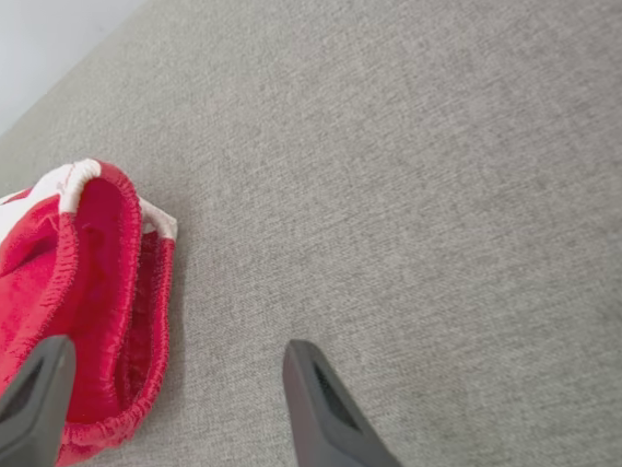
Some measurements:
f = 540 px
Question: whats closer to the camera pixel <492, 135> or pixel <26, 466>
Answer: Pixel <26, 466>.

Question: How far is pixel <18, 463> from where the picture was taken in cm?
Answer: 6.8 cm.

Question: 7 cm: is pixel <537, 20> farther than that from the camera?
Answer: Yes.

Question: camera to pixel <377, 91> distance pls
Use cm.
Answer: 19.3 cm.

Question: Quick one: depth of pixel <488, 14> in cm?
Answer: 18.5 cm.

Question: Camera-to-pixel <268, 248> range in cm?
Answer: 18.7 cm.

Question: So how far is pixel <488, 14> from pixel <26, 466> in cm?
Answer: 17.9 cm.

